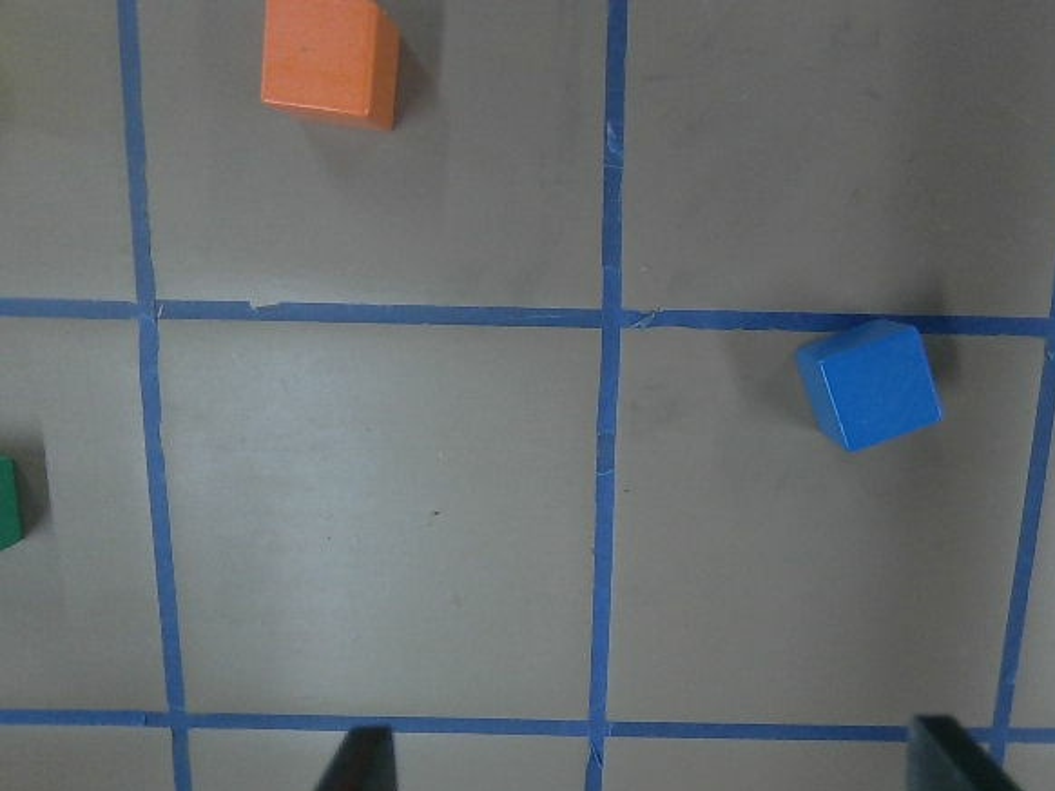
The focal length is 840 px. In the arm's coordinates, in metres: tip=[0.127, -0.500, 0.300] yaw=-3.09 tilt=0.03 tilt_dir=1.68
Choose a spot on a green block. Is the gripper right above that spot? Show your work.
Green block: pixel (9, 503)
Where the gripper would land: (605, 462)
Offset right in the image ≈ -0.326 m
Offset up in the image ≈ -0.012 m
Image right, in the arm's axes = (cos(yaw), sin(yaw)) = (cos(-3.09), sin(-3.09)) = (-0.999, -0.052)
Image up, in the arm's axes = (-sin(yaw), cos(yaw)) = (0.052, -0.999)
Move = offset right · image right + offset up · image up = -0.326 · (-0.999, -0.052) + (-0.012) · (0.052, -0.999) = (0.325, 0.029) m
Target = tip + move = (0.127, -0.500) + (0.325, 0.029) = (0.452, -0.471) m
Length of the move = √(0.325² + 0.029²) = 0.326 m
Lined up (within 0.02 m)? 0.326 ≥ 0.02, so no
